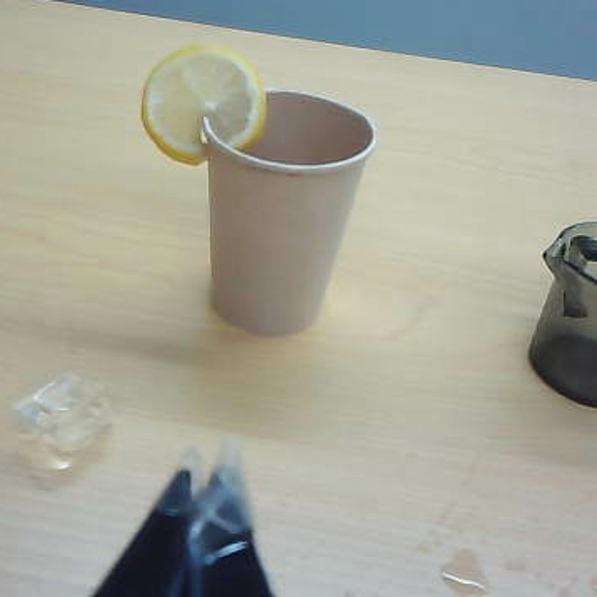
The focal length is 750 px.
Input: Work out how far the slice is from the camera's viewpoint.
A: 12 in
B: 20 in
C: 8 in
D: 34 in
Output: A
